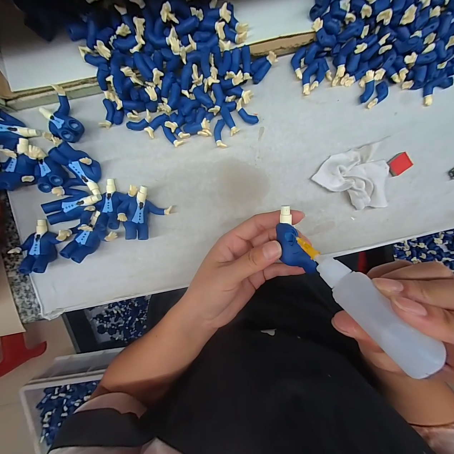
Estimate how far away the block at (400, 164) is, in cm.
22.6
